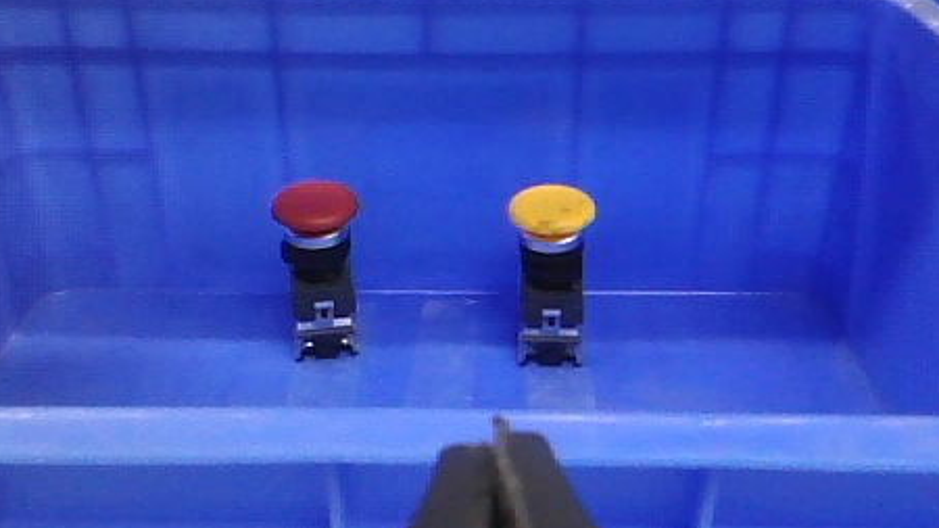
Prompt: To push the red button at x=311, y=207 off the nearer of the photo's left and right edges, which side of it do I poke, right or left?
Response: Right

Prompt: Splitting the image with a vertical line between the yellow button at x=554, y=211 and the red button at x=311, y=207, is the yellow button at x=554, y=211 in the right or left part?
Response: Right

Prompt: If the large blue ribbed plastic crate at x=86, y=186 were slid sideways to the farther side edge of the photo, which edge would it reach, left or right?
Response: Right

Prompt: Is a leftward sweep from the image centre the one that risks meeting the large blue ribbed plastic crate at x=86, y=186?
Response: Yes

